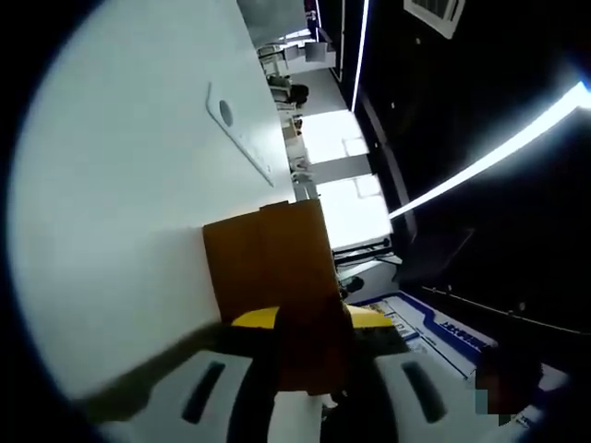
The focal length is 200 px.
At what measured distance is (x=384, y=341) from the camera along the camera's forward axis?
7.1 cm

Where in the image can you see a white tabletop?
[120, 185]

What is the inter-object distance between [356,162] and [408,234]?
236.4 cm

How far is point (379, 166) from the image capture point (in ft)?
15.90

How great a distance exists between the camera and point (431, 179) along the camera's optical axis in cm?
289.8

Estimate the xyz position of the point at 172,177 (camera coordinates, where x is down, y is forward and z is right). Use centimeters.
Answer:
(-3.2, 10.8, -9.5)

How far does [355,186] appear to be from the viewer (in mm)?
5019

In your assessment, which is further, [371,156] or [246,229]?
[371,156]

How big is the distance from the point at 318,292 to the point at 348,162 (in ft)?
17.47

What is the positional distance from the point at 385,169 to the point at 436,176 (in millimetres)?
1957

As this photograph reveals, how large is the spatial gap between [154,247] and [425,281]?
460.9cm

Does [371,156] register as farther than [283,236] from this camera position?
Yes

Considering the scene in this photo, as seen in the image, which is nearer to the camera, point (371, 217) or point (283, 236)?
point (283, 236)

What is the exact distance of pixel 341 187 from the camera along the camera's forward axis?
5009 mm

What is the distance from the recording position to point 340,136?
16.647ft

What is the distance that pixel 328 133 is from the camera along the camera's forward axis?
506.8cm

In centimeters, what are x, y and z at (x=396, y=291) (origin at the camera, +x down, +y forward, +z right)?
(179.7, 457.0, 232.1)

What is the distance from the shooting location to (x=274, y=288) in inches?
4.61
